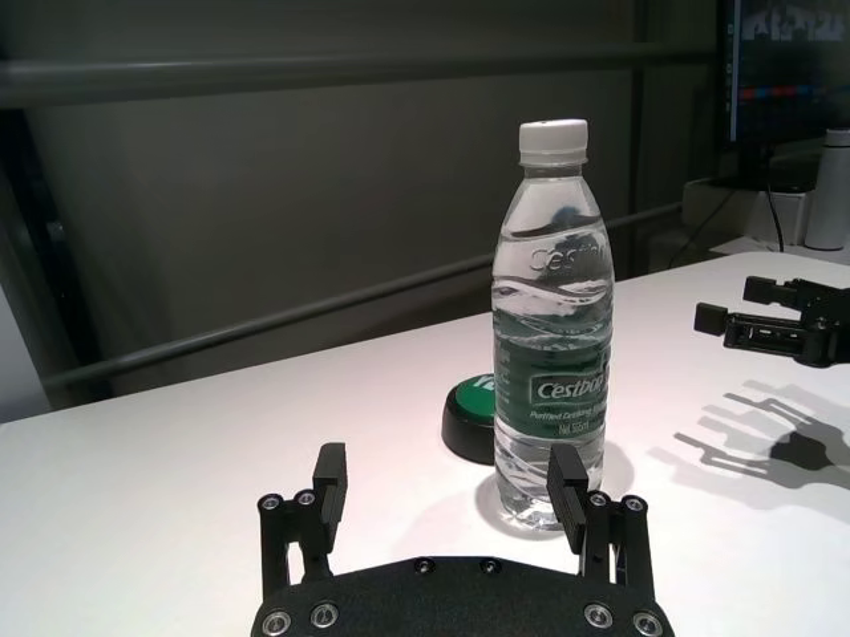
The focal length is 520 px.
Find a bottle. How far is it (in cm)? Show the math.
Pixel: (553, 271)
Edge pixels: (552, 121), (552, 527)
Size in pixels = 527 - 121 = 406 px
Actual size ≈ 21.3 cm
Distance from the camera = focal length · actual size / size in pixels = 520 · 21.3 / 406 = 27.3 cm
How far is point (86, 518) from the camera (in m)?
0.329
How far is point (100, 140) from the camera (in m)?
0.756
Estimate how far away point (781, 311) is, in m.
0.551
